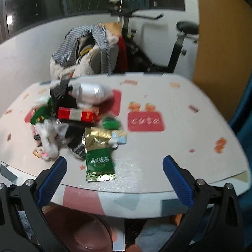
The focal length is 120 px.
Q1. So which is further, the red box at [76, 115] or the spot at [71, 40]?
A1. The spot at [71, 40]

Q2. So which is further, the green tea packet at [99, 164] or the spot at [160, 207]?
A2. The green tea packet at [99, 164]

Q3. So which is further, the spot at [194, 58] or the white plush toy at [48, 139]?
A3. The spot at [194, 58]

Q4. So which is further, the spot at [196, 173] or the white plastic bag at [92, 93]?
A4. The white plastic bag at [92, 93]

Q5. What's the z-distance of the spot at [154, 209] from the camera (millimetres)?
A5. 164 millimetres

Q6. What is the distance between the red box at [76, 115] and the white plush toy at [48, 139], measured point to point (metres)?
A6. 0.09 metres

